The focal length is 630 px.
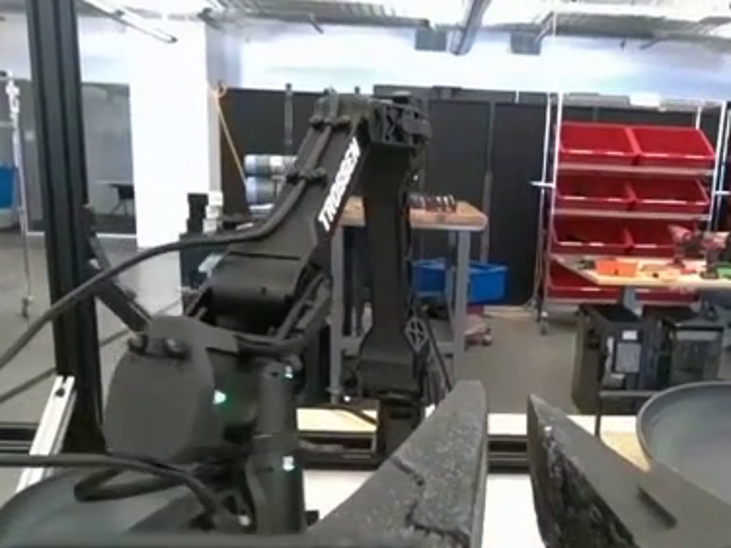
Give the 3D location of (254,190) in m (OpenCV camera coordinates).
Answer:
(-0.487, -0.372, 2.913)

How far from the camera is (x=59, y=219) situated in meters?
0.695

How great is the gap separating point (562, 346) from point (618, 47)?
2.451 meters

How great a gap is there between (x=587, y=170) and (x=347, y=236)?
7.304 feet

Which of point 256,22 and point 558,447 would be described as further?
point 256,22

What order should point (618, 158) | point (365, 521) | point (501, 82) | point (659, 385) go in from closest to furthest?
point (365, 521) → point (659, 385) → point (618, 158) → point (501, 82)

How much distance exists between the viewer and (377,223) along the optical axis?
63.6cm

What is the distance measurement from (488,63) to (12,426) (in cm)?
465.8

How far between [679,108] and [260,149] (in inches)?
120.59

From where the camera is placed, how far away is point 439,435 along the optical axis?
0.082m

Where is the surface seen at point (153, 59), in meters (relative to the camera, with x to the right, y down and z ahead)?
(-1.566, -1.595, 4.958)

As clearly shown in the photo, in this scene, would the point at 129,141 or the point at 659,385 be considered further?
the point at 129,141

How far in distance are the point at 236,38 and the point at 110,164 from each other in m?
1.380

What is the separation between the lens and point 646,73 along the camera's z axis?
4.674 metres

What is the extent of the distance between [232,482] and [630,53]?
16.836 ft

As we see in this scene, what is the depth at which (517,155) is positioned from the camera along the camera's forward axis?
463.8 centimetres

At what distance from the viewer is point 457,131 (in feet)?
15.569

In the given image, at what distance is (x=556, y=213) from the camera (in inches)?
164.60

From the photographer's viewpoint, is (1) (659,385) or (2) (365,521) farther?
(1) (659,385)

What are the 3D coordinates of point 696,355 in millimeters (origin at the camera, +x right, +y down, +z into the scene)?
(1551, 383, 2786)

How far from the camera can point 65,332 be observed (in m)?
0.718

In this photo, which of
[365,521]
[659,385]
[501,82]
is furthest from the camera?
[501,82]

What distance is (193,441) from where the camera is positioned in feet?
1.075
